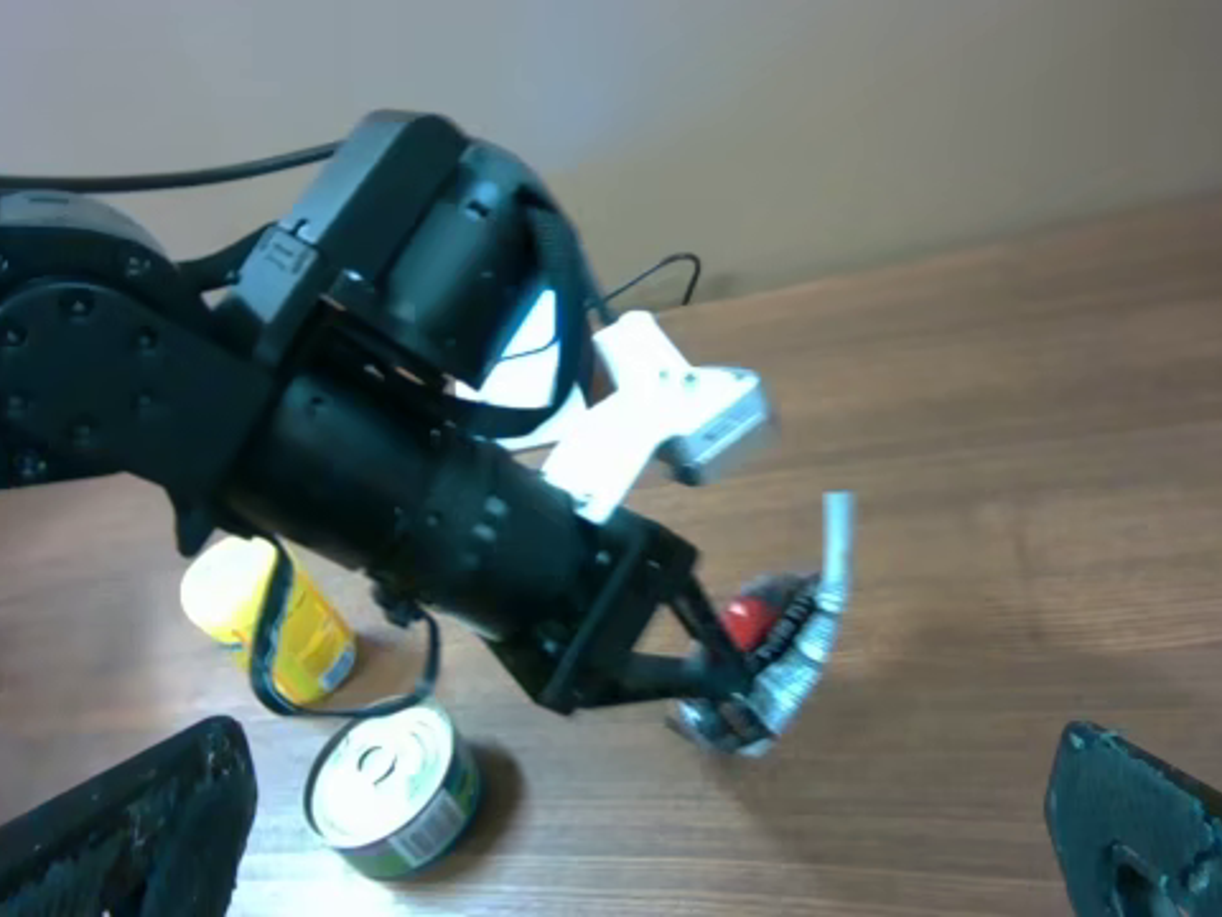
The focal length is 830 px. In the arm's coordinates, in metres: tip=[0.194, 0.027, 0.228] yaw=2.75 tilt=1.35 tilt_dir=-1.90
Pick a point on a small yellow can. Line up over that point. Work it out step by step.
Small yellow can: pixel (232, 571)
Where the gripper would land: below the image
Error right in the image ≈ -0.271 m
Error up in the image ≈ 0.246 m
Image right, in the arm's axes = (cos(yaw), sin(yaw)) = (cos(2.75), sin(2.75)) = (-0.924, 0.382)
Image up, in the arm's axes = (-sin(yaw), cos(yaw)) = (-0.382, -0.924)
Move = error right × image right + error up × image up = -0.271 × (-0.924, 0.382) + 0.246 × (-0.382, -0.924) = (0.156, -0.331) m
New position = tip + move = (0.194, 0.027) + (0.156, -0.331) = (0.350, -0.304) m
Distance to move = √(0.156² + (-0.331)²) = 0.366 m
Lined up before the move (within 0.02 m)? 0.366 ≥ 0.02, so no
